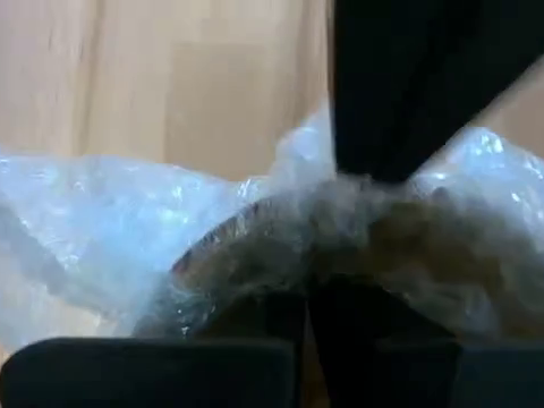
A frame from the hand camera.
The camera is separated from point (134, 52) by 130 mm.
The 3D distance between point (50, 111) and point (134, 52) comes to 37 mm.
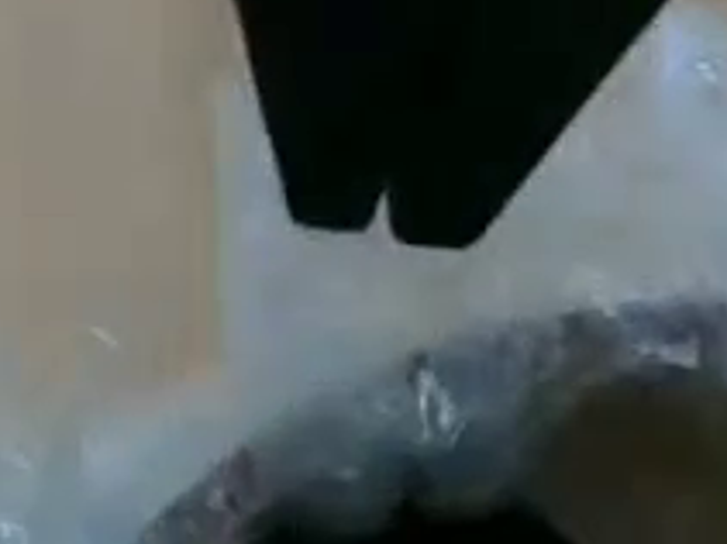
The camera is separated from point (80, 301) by 120 mm.
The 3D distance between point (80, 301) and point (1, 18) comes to 30 mm.
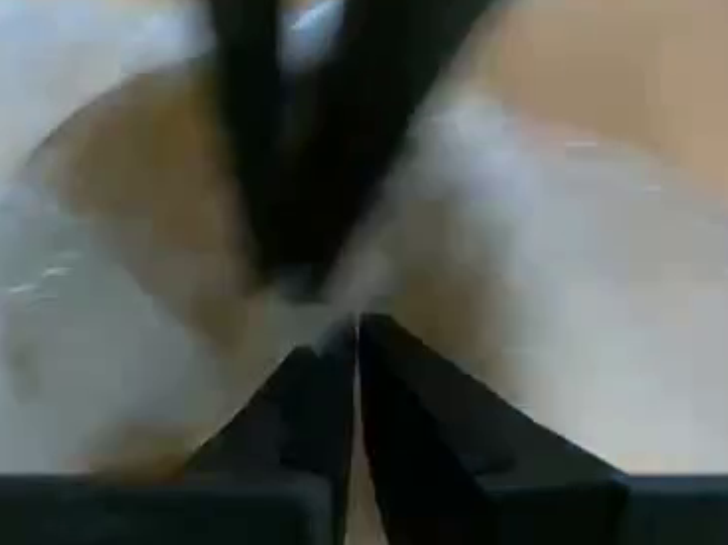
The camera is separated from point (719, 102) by 200 mm.
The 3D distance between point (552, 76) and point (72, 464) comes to 165 mm.
